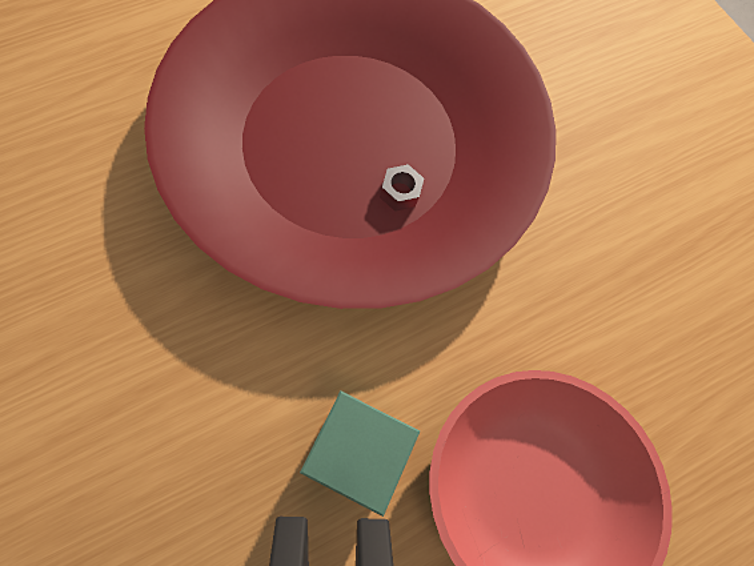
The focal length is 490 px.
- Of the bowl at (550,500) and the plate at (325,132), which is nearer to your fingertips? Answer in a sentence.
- It's the bowl that's closer.
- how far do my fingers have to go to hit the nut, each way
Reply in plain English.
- 29 millimetres right, 68 millimetres up and 129 millimetres forward in the hand's frame.
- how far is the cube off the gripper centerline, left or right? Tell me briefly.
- Estimate: 8 millimetres right.
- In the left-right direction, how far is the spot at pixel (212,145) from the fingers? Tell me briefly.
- Estimate: 55 millimetres left.
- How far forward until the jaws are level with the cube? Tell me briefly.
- Still 32 millimetres.
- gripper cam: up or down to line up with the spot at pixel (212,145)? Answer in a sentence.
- Go up to aim at the spot at pixel (212,145).
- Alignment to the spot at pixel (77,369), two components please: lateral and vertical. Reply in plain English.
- 101 millimetres left and 6 millimetres up to line up with the spot at pixel (77,369).
